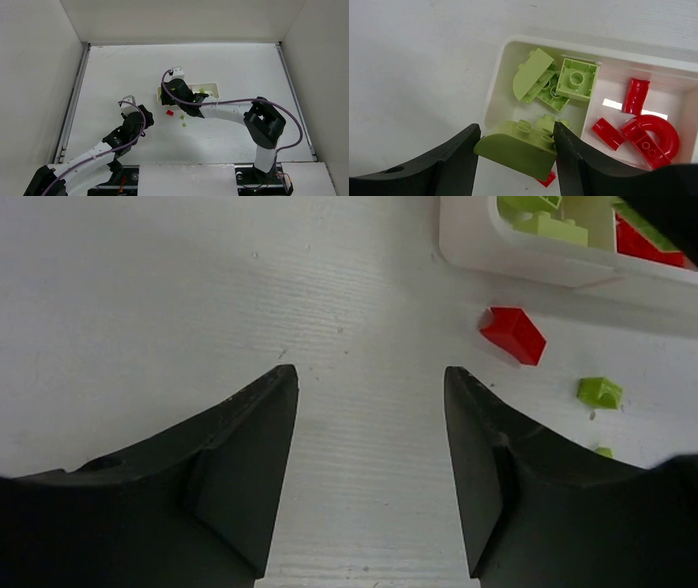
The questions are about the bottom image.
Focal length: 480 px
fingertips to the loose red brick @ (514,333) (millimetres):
112
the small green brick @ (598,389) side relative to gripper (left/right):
right
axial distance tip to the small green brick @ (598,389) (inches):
2.1
